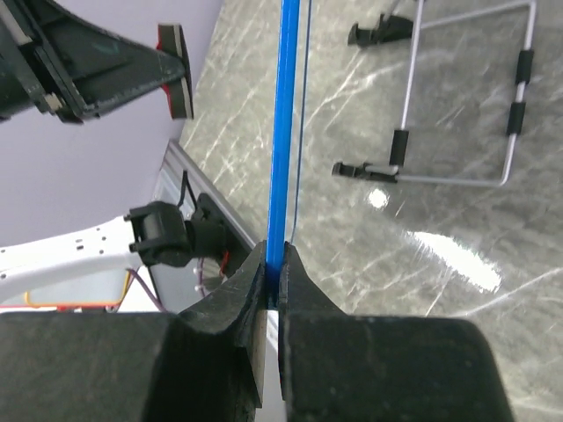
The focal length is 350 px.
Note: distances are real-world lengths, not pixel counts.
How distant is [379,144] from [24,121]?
1.933ft

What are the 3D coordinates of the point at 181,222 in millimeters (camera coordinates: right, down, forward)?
(-155, 20, 502)

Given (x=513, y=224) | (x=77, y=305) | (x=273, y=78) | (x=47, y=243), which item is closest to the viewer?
(x=513, y=224)

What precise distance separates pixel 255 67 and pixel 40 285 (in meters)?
0.43

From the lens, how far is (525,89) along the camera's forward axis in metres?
0.28

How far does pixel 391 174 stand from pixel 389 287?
4.61 inches

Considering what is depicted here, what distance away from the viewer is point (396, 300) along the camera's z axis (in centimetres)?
35.3

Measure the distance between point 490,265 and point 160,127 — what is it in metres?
0.65

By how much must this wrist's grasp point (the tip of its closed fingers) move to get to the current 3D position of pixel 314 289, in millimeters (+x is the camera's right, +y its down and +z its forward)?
(12, 3, -56)

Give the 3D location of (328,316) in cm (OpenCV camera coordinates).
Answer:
(0.4, 1.1, 3.4)

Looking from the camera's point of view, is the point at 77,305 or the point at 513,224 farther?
the point at 77,305

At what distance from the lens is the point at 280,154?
11.0 cm

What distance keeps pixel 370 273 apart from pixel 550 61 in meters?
0.24

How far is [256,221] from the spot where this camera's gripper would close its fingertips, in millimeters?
379

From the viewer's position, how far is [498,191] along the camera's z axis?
11.35 inches

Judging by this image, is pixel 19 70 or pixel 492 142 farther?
pixel 492 142

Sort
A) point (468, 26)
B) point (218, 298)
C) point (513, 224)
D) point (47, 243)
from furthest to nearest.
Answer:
point (47, 243) > point (468, 26) > point (513, 224) > point (218, 298)

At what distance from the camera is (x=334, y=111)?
16.60 inches

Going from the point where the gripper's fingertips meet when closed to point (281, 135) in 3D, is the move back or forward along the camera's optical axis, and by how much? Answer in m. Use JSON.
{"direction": "back", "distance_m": 0.038}

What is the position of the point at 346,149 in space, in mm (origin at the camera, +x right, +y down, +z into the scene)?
(68, -71, 407)

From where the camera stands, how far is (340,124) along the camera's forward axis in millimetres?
414

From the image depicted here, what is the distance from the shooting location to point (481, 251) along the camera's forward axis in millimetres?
296

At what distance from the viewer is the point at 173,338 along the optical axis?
0.04 meters

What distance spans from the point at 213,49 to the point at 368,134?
40.5 cm

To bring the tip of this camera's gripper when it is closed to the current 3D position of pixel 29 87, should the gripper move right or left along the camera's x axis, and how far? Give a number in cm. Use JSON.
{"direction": "left", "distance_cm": 15.9}

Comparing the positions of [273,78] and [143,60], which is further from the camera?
[273,78]

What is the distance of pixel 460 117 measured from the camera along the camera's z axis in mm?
313
